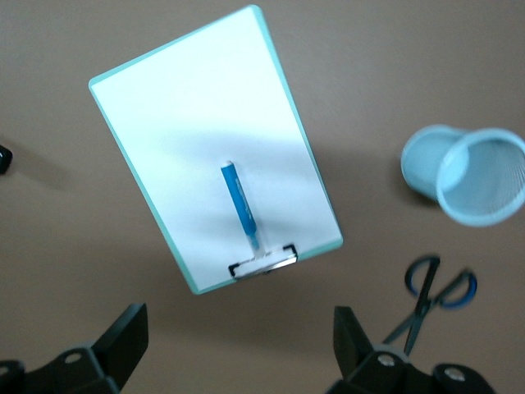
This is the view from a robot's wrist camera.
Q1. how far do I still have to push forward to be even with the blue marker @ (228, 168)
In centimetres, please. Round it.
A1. 23 centimetres.

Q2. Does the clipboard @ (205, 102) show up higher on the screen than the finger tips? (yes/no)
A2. Yes.

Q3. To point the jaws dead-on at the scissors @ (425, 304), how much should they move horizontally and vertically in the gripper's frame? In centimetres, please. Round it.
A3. Right 24 centimetres, then down 12 centimetres.

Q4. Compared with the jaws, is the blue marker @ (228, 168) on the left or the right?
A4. Left.

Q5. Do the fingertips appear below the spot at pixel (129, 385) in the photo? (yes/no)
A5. No.

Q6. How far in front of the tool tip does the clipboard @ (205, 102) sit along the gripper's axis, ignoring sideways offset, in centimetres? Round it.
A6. 24 centimetres.

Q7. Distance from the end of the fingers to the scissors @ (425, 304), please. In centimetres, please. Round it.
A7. 37 centimetres.

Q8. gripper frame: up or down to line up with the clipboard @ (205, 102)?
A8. Up.

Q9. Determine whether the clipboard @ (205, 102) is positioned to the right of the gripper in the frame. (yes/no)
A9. No.

